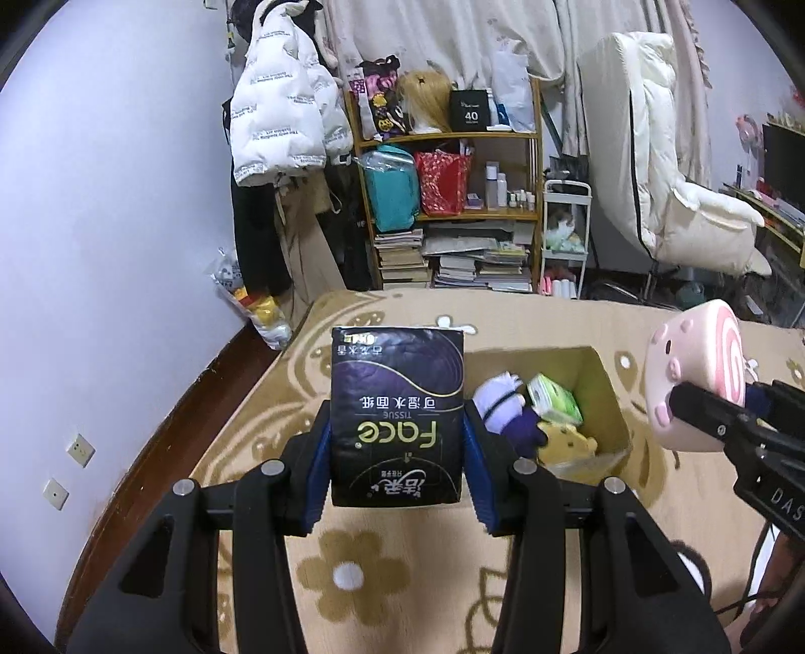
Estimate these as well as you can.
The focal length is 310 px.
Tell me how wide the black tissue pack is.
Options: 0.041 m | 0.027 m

0.041 m

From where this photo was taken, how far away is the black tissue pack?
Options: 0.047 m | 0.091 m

0.091 m

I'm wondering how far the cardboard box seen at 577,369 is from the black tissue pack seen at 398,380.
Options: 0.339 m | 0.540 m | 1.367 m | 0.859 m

0.339 m

